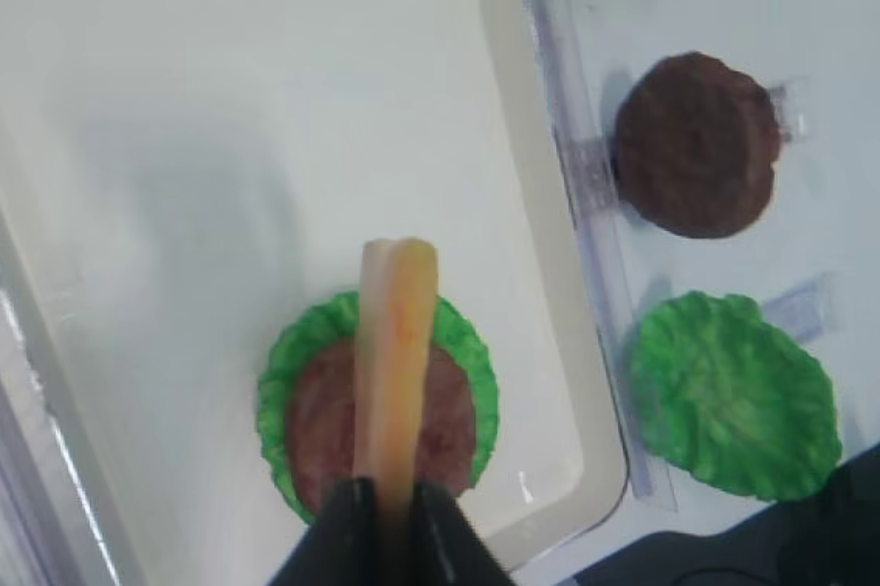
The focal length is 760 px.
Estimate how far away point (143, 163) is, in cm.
31.8
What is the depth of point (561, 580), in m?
0.410
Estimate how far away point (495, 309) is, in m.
0.390
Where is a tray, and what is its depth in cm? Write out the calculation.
Pixel: (186, 166)
Endpoints: (27, 337), (561, 182)
Size in the image = √((561 − 27)² + (337 − 182)²) = 556 px
Physical size ≈ 25.1 cm
Distance = focal length × physical size / size in the image = 760 × 25.1 / 556 = 34.3 cm
